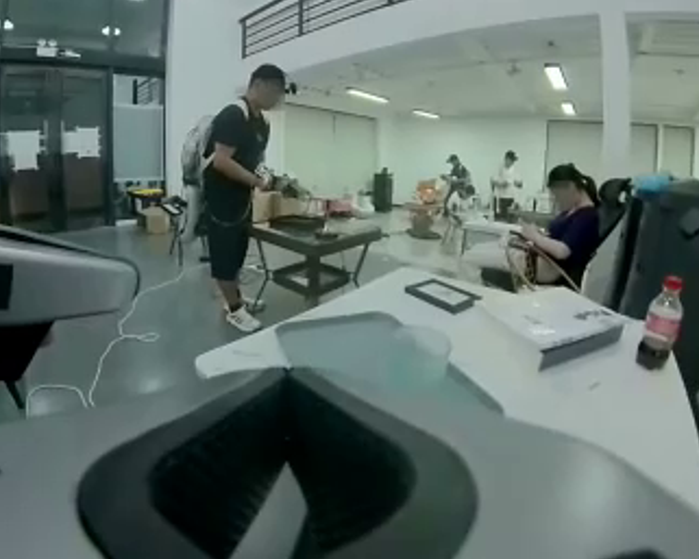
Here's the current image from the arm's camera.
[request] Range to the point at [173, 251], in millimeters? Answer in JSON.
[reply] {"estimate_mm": 3420}
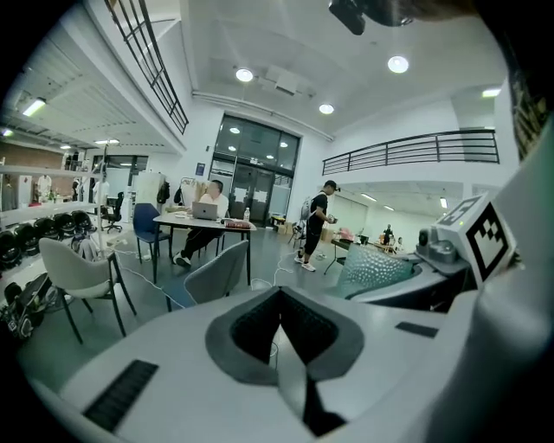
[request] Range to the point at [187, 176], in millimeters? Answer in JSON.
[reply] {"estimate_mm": 3986}
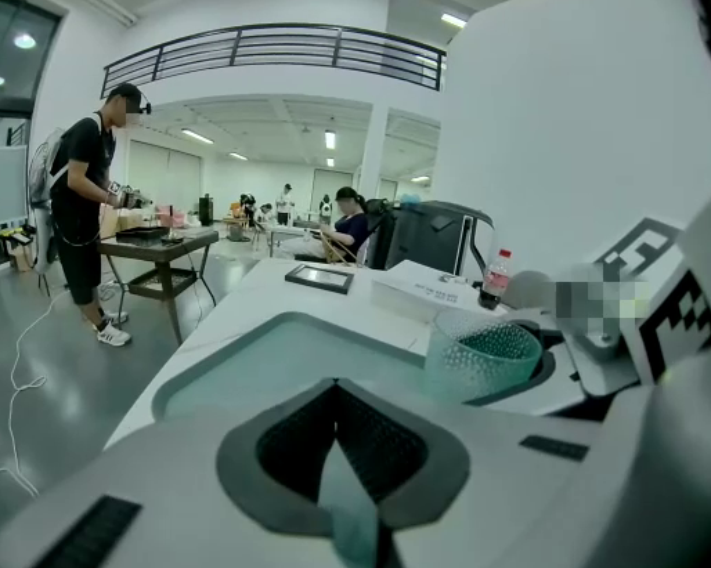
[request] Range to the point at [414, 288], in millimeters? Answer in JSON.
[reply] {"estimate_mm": 434}
